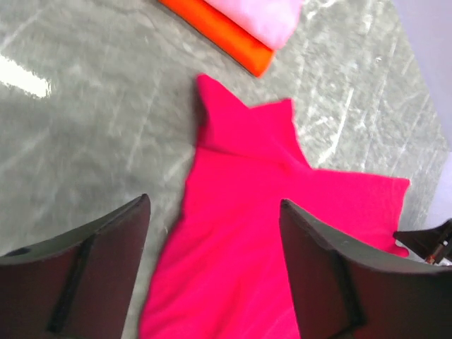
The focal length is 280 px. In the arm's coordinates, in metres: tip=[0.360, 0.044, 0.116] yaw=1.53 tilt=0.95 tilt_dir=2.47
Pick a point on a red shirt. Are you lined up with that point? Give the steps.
Red shirt: pixel (240, 227)
Spot straight below the gripper: (139, 176)
Error right in the image ~ 0.111 m
Error up in the image ~ -0.070 m
Image right, in the arm's axes = (cos(yaw), sin(yaw)) = (cos(1.53), sin(1.53)) = (0.041, 0.999)
Image up, in the arm's axes = (-sin(yaw), cos(yaw)) = (-0.999, 0.041)
Move = error right * image right + error up * image up = 0.111 * (0.041, 0.999) + (-0.070) * (-0.999, 0.041) = (0.074, 0.108) m
New position = tip + move = (0.360, 0.044) + (0.074, 0.108) = (0.434, 0.152) m
Length of the move = sqrt(0.074**2 + 0.108**2) = 0.131 m
Lined up (within 0.02 m)? 0.131 >= 0.02, so no
